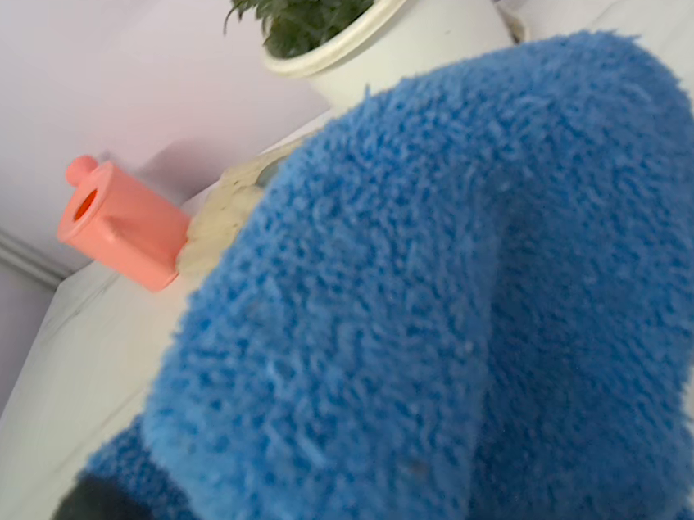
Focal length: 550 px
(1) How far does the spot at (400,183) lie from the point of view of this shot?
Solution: The camera is 6.8 cm from the spot at (400,183).
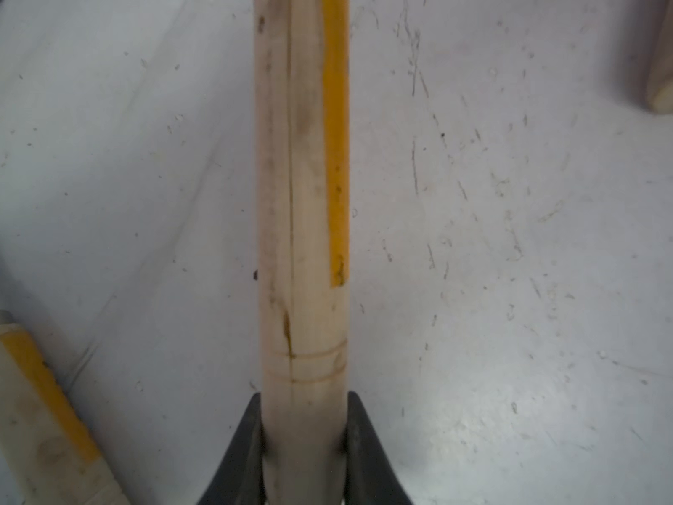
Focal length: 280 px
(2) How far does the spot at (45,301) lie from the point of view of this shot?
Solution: The camera is 11.9 cm from the spot at (45,301).
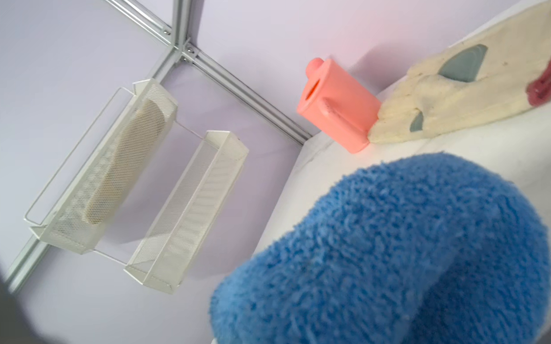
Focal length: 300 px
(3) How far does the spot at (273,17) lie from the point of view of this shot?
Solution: The camera is 58.6 cm from the spot at (273,17).
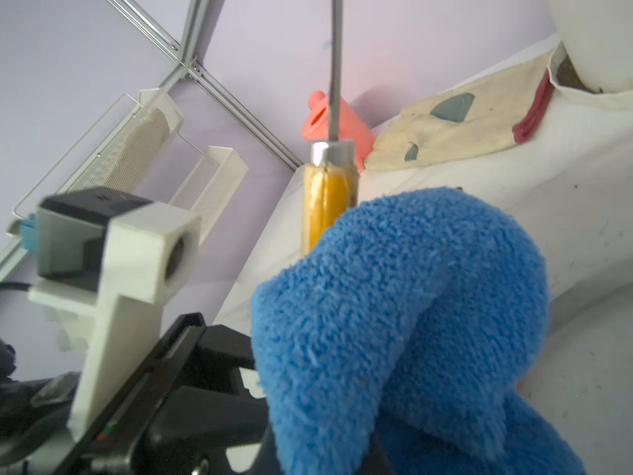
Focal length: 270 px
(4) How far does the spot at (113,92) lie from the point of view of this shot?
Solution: The camera is 60.5 cm from the spot at (113,92).
